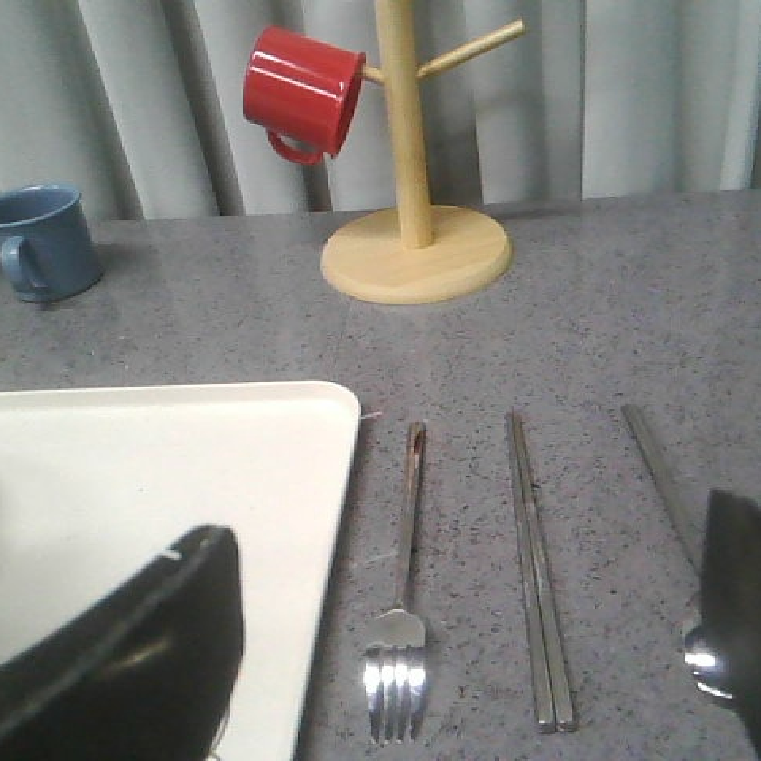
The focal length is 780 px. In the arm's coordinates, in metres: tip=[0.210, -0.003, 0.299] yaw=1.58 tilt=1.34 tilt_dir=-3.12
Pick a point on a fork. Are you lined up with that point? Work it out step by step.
Fork: pixel (397, 634)
Spot straight below the gripper: below the picture
Error right in the picture ≈ -0.050 m
Error up in the picture ≈ 0.131 m
Picture right, in the arm's axes = (cos(yaw), sin(yaw)) = (cos(1.58), sin(1.58)) = (-0.009, 1.000)
Picture up, in the arm's axes = (-sin(yaw), cos(yaw)) = (-1.000, -0.009)
Move = error right × picture right + error up × picture up = -0.050 × (-0.009, 1.000) + 0.131 × (-1.000, -0.009) = (-0.131, -0.051) m
Goal = tip + move = (0.210, -0.003) + (-0.131, -0.051) = (0.079, -0.054) m
Length of the move = √((-0.131)² + (-0.051)²) = 0.141 m
Lined up (within 0.02 m)? 0.141 ≥ 0.02, so no
